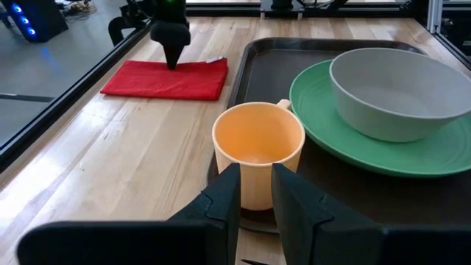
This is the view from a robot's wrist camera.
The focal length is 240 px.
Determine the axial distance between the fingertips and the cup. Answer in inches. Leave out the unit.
6.6
